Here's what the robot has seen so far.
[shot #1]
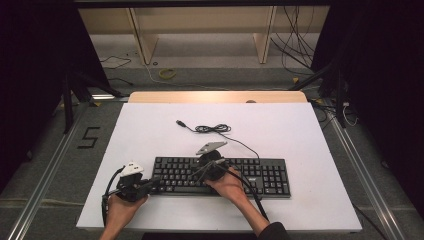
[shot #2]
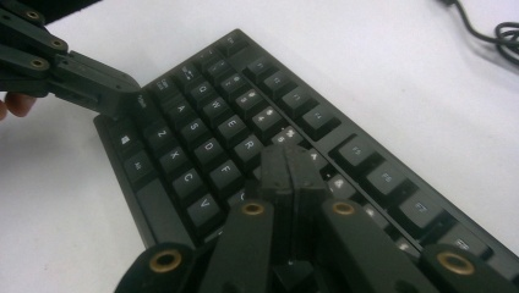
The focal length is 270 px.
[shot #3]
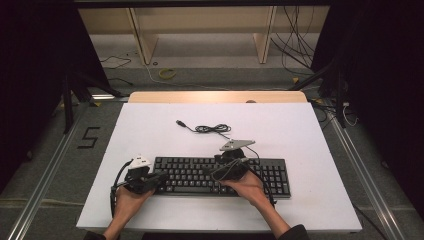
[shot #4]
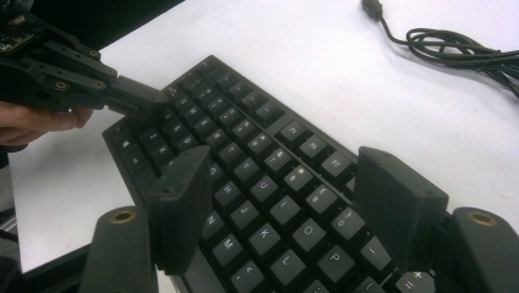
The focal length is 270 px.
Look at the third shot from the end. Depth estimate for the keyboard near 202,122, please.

Approx. 0.162 m.

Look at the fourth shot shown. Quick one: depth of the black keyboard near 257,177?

Approx. 0.169 m.

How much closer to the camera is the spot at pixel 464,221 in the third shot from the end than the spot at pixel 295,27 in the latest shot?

0.181 m.

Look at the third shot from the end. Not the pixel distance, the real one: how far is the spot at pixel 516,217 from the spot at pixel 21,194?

Approx. 0.292 m.

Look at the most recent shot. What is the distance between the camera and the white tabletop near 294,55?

Approx. 0.264 m.

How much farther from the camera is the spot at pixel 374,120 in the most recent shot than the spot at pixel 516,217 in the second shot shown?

0.068 m.

